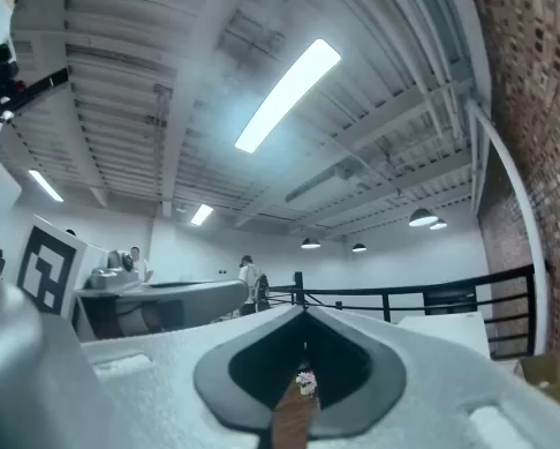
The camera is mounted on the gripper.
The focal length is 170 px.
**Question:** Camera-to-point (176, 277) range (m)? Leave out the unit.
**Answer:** 3.9

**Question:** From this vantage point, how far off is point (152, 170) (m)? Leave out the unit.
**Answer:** 2.8

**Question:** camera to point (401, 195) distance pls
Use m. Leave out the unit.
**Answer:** 2.7

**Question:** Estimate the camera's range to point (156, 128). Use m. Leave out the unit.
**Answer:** 1.9

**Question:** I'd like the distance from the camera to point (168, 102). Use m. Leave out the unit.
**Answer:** 1.6

